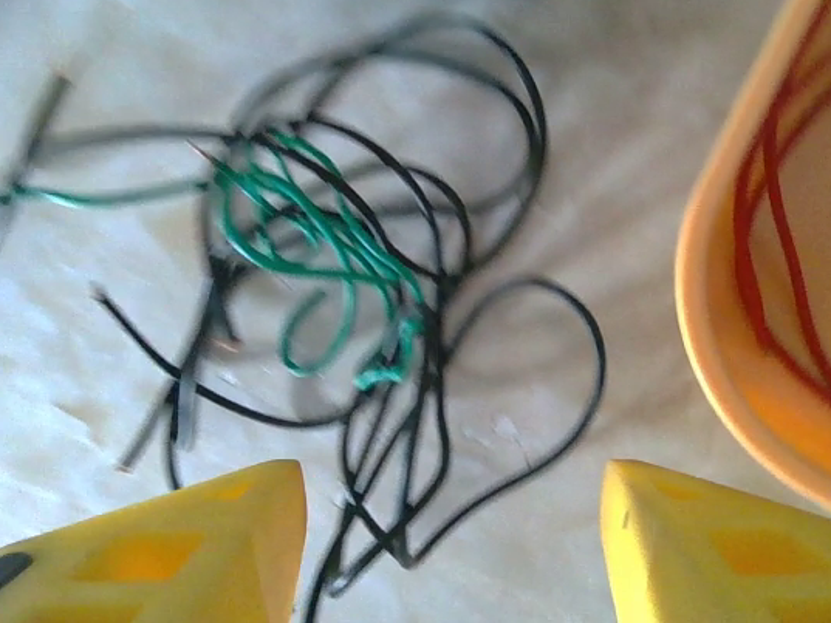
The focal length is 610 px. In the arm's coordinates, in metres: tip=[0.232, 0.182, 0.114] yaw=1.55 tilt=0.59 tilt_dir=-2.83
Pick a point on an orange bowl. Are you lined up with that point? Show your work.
Orange bowl: pixel (711, 348)
Where the gripper would land: (520, 403)
Offset right in the picture: about 0.046 m
Offset up in the picture: about 0.020 m
Picture right, in the arm's axes = (cos(yaw), sin(yaw)) = (cos(1.55), sin(1.55)) = (0.021, 1.000)
Picture up, in the arm's axes = (-sin(yaw), cos(yaw)) = (-1.000, 0.021)
Move = offset right * picture right + offset up * picture up = 0.046 * (0.021, 1.000) + 0.020 * (-1.000, 0.021) = (-0.019, 0.046) m
Goal = tip + move = (0.232, 0.182) + (-0.019, 0.046) = (0.213, 0.228) m
Distance to move = sqrt((-0.019)^2 + 0.046^2) = 0.050 m
Lined up (within 0.02 m)? 0.050 >= 0.02, so no
